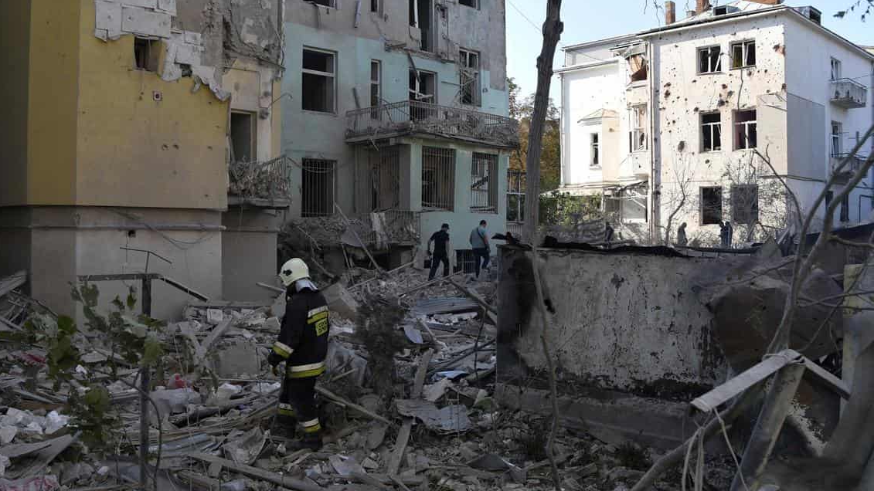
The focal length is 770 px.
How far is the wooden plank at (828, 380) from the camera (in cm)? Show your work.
Edges: (802, 363), (849, 393)
True size ≈ 27.9 cm
Apparent size = √((849 − 802)² + (393 − 363)²) = 56 px
Depth = focal length × true size / apparent size = 770 × 27.9 / 56 = 383.6 cm
